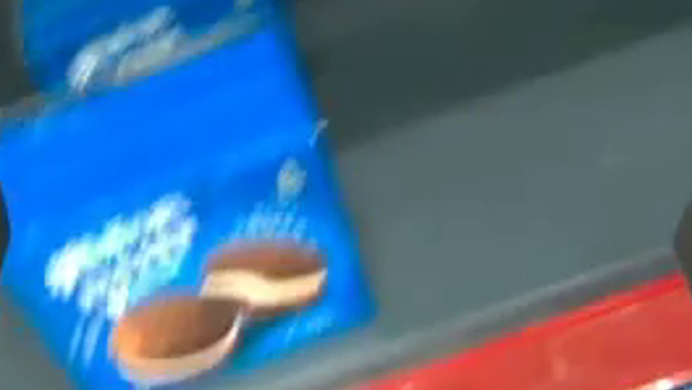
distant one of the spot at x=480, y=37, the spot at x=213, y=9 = The spot at x=480, y=37.
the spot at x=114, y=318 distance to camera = 261 millimeters.
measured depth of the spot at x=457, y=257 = 295 millimeters.
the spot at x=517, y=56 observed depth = 366 millimeters.
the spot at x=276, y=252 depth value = 265 millimeters.
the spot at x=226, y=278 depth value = 265 millimeters.
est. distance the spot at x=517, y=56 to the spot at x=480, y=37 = 22 millimeters.
